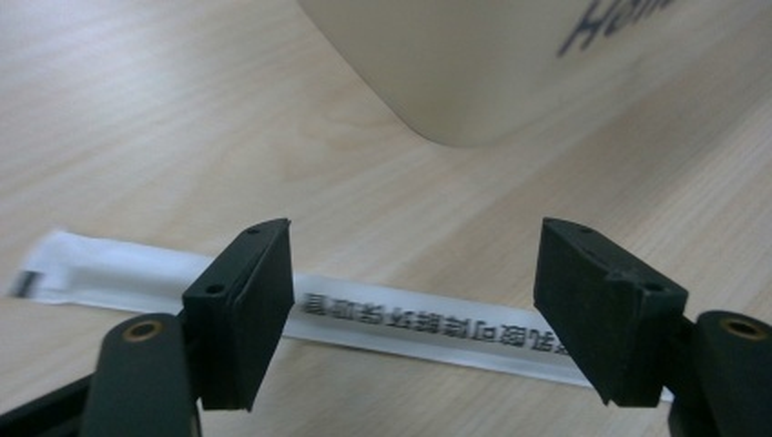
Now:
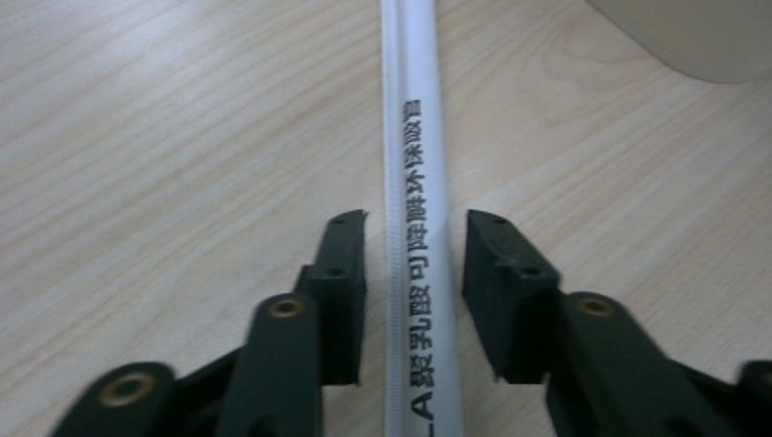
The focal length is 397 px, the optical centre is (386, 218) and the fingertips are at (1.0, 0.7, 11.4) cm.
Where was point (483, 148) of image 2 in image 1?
[221, 200]
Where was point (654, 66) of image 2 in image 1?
[401, 130]
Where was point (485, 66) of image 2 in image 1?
[249, 126]
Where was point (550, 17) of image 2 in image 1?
[321, 87]
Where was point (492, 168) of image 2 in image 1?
[224, 218]
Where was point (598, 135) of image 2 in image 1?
[331, 189]
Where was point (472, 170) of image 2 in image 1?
[203, 219]
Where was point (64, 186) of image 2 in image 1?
out of view
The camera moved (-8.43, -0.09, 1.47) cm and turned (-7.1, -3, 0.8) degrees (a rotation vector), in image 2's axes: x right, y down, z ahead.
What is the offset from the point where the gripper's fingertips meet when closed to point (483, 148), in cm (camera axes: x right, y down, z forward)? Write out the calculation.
In image 1: (221, 200)
Lens distortion: small
Corrected for the turn = (221, 200) rotated by (7.1, 3, -0.8) degrees = (242, 153)
Shift in x = 242 - 483 = -241 px
Pixels from centre = 242 - 386 = -144 px
Depth = (focal length × move right - pixels from centre × move ahead) / shift = (397 × (-8.43) - (-144) × 1.47) / (-241) = (-3346.71 - (-211.68)) / (-241) = -3135.03 / (-241) = 13.0 cm
Right of the camera = (x - centre x) × depth / focal length = (483 - 386) × 13.0 / 397 = 3.2 cm
Down from the camera = (y - centre y) × depth / focal length = (148 - 218) × 13.0 / 397 = -2.3 cm
From the fingertips = (right, down, depth) - fingertips = (3.2, -2.3, 13.0) - (1.0, 0.7, 11.4) = (2.2, -3.0, 1.6) cm
Is that point where the fingertips would close? no
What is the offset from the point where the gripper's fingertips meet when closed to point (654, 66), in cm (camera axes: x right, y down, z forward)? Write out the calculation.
In image 1: (401, 130)
Lens distortion: small
Corrected for the turn = (401, 130) rotated by (7.1, 3, -0.8) degrees = (421, 76)
Shift in x = 421 - 654 = -233 px
Pixels from centre = 421 - 386 = 35 px
Depth = (focal length × move right - pixels from centre × move ahead) / shift = (397 × (-8.43) - 35 × 1.47) / (-233) = (-3346.71 - 51.45) / (-233) = -3398.16 / (-233) = 14.6 cm
Right of the camera ≈ 10.0 cm
Down from the camera ≈ -5.7 cm
From the fingertips = (right, down, depth) - fingertips = (10.0, -5.7, 14.6) - (1.0, 0.7, 11.4) = (9.0, -6.4, 3.2) cm
Is that point where the fingertips would close? no
